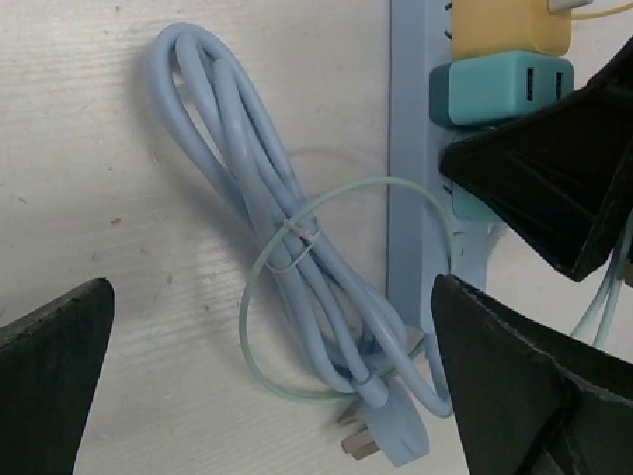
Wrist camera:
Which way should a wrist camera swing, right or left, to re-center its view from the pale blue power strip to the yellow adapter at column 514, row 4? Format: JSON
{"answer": "right"}
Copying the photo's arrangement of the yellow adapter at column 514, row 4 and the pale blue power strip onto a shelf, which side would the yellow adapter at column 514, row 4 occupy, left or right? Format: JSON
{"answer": "right"}
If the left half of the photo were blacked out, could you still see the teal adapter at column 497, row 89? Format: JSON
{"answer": "yes"}
